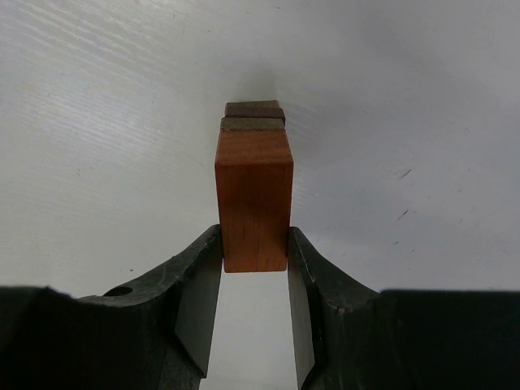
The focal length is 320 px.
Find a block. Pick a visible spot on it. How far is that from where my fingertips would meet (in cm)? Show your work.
Where the fingertips would meet: pixel (254, 233), depth ≈ 14.9 cm
Block: pixel (253, 162), depth ≈ 12.0 cm
Ahead = object depth - fingertip depth = 12.0 - 14.9 = -2.9 cm
Right of the fingertips ≈ 0.1 cm
Down from the fingertips ≈ -3.1 cm
Distance = sqrt(ahead^2 + right^2 + down^2) = sqrt((-2.9)^2 + 0.1^2 + (-3.1)^2) = 4.2 cm
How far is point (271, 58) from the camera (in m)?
0.168
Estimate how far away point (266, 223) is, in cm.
13.5
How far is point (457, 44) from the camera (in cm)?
17.1
